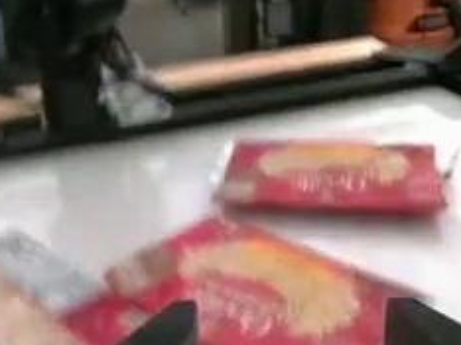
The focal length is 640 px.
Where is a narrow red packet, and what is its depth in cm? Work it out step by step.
Position in the image: (310, 174)
Edges: (226, 171), (442, 181)
Size in the image = √((442 − 226)² + (181 − 171)²) = 216 px
True size ≈ 15.2 cm
Distance from the camera = focal length × true size ÷ size in the image = 640 × 15.2 ÷ 216 = 45.0 cm
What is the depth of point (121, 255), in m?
0.407
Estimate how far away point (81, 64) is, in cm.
52.4
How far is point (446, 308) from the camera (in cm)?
34.8
